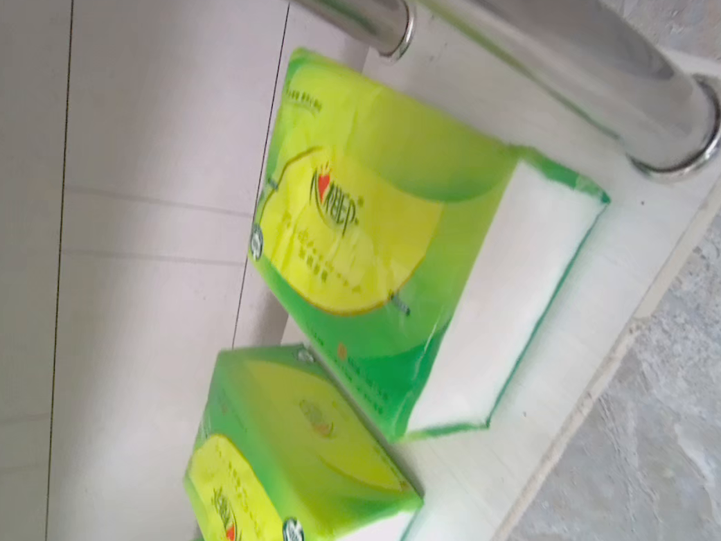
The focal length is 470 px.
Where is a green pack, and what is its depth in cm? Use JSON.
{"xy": [419, 233], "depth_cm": 14.9}
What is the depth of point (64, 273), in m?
0.297
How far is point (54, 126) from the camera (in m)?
0.266
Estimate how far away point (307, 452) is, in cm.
22.4
